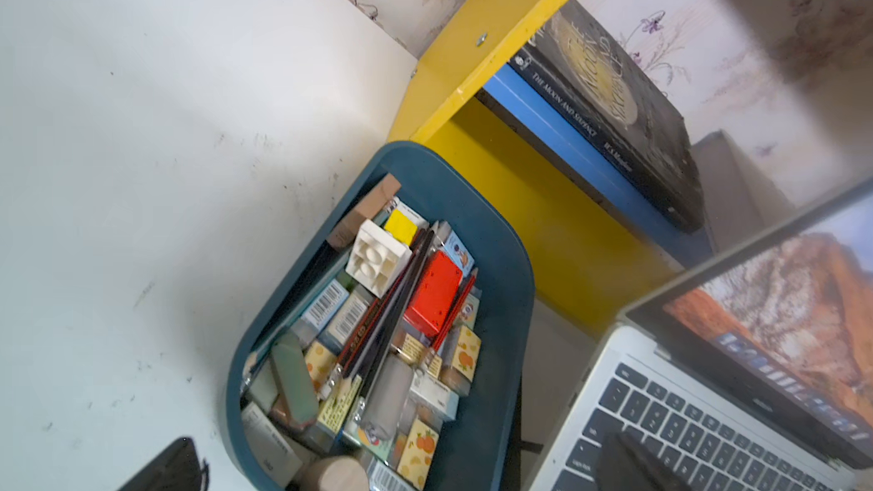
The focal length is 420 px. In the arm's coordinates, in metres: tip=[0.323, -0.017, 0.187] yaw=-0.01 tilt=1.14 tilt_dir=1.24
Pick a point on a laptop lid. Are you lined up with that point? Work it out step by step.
Laptop lid: pixel (843, 323)
Where the gripper would land, going straight down: (249, 478)
Offset right in the image: about 0.250 m
Offset up in the image: about 0.067 m
Image right, in the arm's axes = (cos(yaw), sin(yaw)) = (cos(-0.01), sin(-0.01)) = (1.000, -0.010)
Image up, in the arm's axes = (-sin(yaw), cos(yaw)) = (0.010, 1.000)
Move = offset right * image right + offset up * image up = 0.250 * (1.000, -0.010) + 0.067 * (0.010, 1.000) = (0.251, 0.065) m
Target = tip + move = (0.323, -0.017) + (0.251, 0.065) = (0.574, 0.048) m
Length of the move = sqrt(0.251^2 + 0.065^2) = 0.259 m
Lined up (within 0.02 m)? 0.259 >= 0.02, so no
